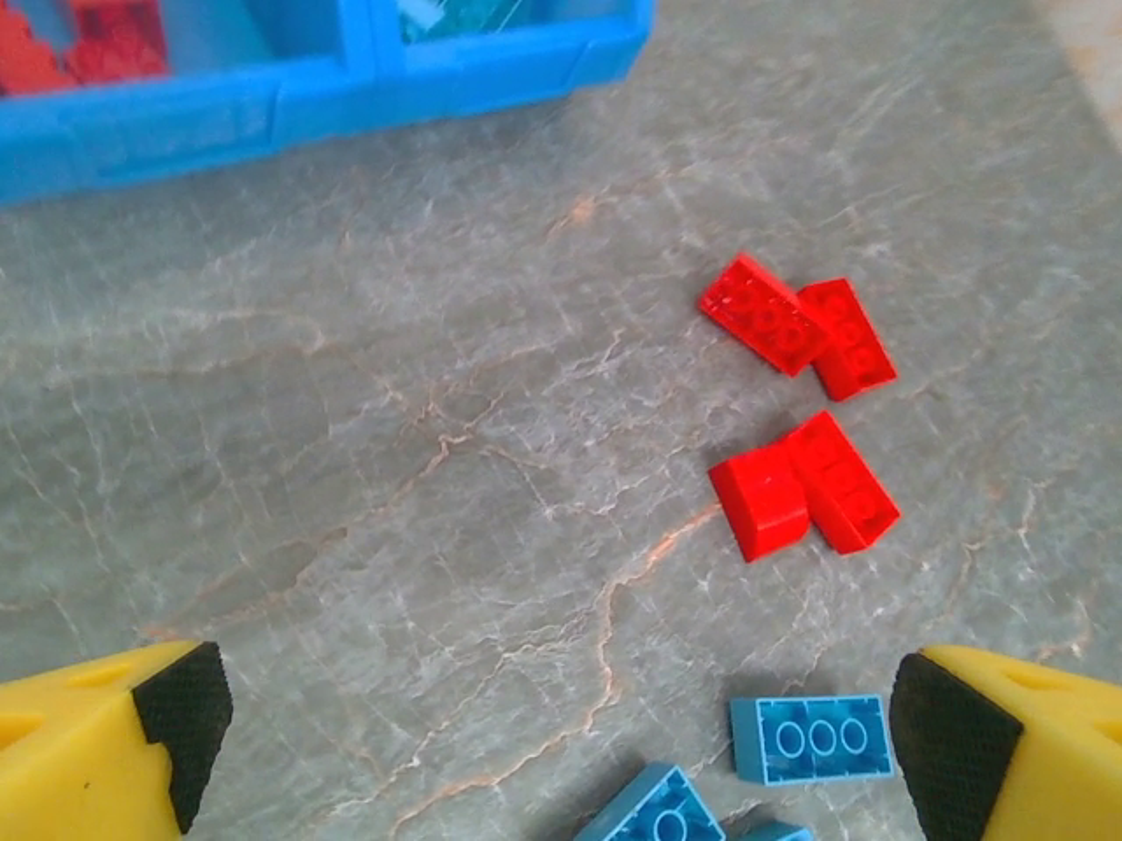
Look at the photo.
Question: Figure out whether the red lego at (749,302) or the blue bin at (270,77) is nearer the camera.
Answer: Closer: the blue bin

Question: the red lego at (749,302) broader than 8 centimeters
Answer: no

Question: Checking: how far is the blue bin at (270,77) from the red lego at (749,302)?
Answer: Approximately 23.6 centimeters.

